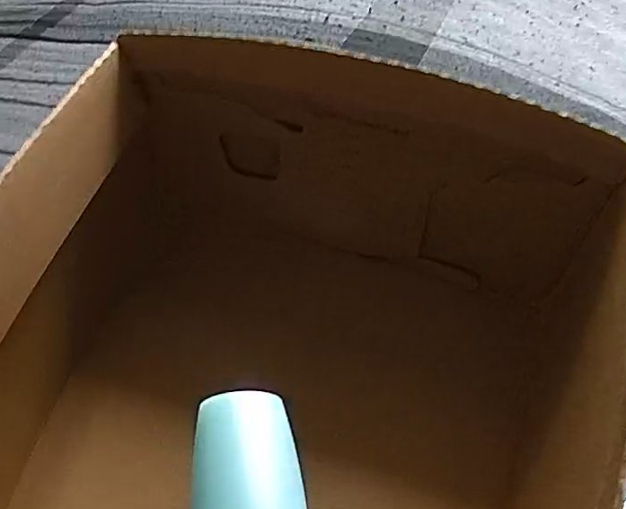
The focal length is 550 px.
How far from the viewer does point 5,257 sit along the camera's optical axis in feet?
0.584

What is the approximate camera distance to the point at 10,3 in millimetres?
478

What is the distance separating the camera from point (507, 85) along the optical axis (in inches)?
14.51

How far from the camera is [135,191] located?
0.260 meters

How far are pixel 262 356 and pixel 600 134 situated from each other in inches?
6.86

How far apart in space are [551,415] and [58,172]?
213 mm

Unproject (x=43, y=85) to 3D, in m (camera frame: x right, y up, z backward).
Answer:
(-0.203, 0.145, -0.388)

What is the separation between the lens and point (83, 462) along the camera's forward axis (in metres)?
0.220

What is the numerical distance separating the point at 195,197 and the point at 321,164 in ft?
0.251

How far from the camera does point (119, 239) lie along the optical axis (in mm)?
258

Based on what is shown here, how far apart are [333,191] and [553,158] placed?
10.3 centimetres

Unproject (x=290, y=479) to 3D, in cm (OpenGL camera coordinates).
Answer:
(-0.4, -4.4, -10.3)

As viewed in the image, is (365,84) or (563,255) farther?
(563,255)

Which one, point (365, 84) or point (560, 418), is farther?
point (365, 84)

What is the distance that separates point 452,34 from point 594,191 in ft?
0.818

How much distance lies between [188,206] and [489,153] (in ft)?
0.520

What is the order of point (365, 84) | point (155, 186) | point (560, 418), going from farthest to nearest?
point (155, 186), point (365, 84), point (560, 418)

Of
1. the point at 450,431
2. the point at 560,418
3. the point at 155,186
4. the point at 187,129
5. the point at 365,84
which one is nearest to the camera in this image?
the point at 560,418

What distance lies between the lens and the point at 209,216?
293mm

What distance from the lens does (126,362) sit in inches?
9.80

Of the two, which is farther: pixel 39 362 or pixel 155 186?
pixel 155 186

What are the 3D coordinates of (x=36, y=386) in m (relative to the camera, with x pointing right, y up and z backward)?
(-0.122, -0.054, -0.217)

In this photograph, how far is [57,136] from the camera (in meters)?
0.196
